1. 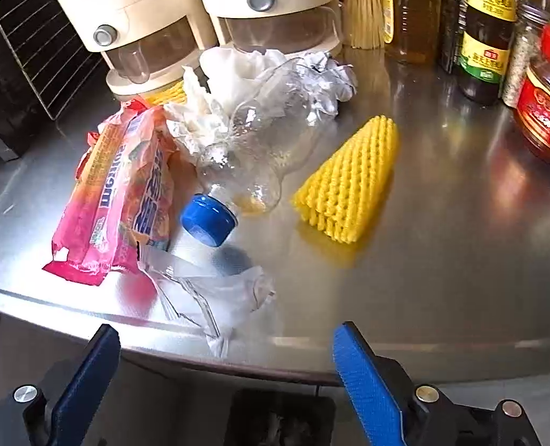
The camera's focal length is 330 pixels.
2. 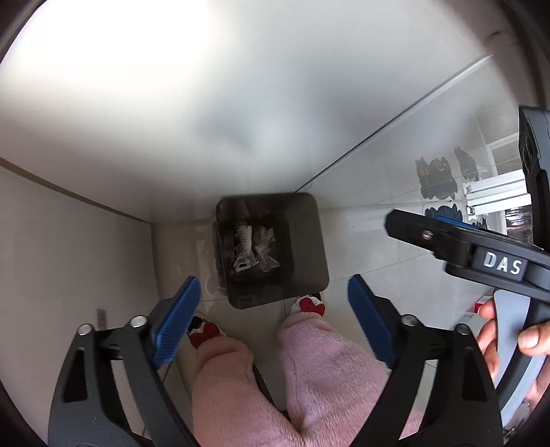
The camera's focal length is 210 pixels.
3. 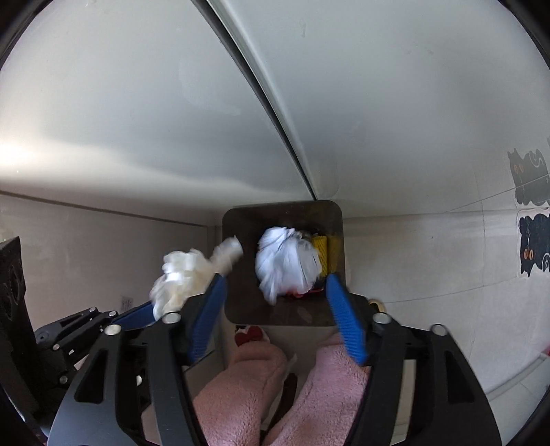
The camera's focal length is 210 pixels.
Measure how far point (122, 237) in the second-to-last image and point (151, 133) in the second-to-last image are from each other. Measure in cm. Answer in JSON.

{"estimate_cm": 33.8}

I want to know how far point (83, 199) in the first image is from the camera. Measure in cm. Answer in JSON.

{"estimate_cm": 20.0}

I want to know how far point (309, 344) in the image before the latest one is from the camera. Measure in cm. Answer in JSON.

{"estimate_cm": 42.2}

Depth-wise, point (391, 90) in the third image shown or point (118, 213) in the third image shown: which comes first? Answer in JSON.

{"estimate": "point (391, 90) in the third image shown"}

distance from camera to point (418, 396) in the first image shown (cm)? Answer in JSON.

{"estimate_cm": 6.9}

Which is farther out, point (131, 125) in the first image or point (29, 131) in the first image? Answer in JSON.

{"estimate": "point (29, 131) in the first image"}

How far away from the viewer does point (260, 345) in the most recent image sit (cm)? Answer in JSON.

{"estimate_cm": 57.2}

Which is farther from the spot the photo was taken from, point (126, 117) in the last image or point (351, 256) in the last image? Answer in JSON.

{"estimate": "point (351, 256) in the last image"}

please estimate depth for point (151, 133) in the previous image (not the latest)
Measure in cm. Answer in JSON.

{"estimate_cm": 13.3}

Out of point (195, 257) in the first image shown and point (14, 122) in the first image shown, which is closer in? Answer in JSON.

{"estimate": "point (195, 257) in the first image shown"}

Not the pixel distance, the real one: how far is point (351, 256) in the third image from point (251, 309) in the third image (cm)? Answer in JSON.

{"estimate_cm": 38.5}

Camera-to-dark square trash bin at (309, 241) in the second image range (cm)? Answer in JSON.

{"estimate_cm": 43.0}

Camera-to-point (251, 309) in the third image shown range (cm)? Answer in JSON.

{"estimate_cm": 36.2}

